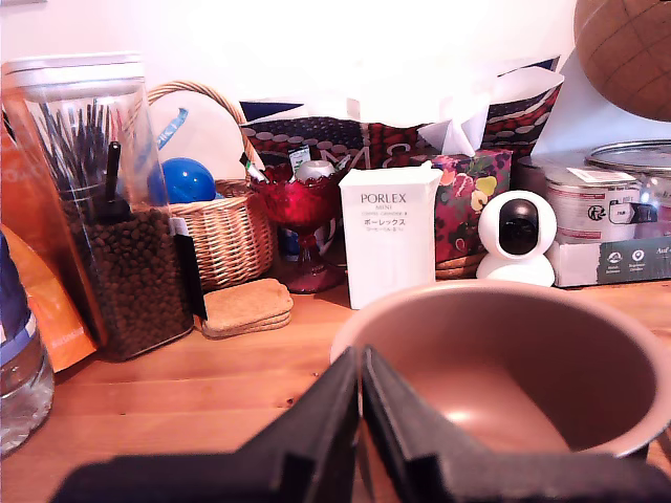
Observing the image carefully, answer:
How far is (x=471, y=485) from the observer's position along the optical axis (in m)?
0.05

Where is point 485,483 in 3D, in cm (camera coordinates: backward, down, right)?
(-5.3, 2.6, 1.6)

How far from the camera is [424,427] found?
0.09m

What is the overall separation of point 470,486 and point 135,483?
3.8 centimetres

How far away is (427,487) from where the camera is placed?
61 mm

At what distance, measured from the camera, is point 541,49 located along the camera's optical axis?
2.053ft

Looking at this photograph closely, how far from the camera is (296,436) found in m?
0.09

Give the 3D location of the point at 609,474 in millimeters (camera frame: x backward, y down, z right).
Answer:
(-53, 25, 30)

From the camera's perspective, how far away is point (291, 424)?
0.09 metres

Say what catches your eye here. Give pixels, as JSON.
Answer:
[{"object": "brown bowl", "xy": [524, 362]}, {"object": "PORLEX box", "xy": [389, 234]}, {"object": "woven basket", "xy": [219, 225]}]

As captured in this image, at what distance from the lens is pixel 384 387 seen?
4.09 inches

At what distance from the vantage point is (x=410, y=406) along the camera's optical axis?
0.10 meters
